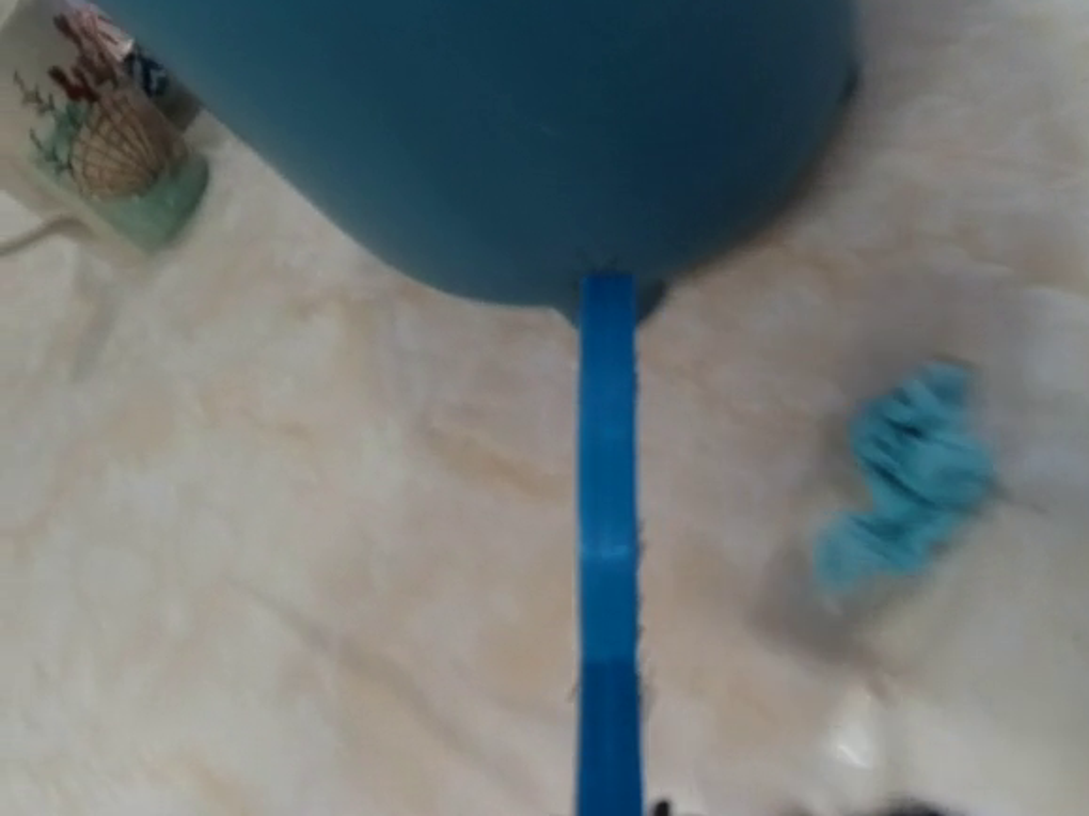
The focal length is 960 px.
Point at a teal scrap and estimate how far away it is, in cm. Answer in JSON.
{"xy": [903, 478], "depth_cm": 24.9}
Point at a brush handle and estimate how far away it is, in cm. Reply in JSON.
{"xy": [606, 534], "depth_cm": 12.3}
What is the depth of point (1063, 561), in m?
0.23
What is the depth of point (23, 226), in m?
0.54
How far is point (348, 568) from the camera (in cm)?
32.0
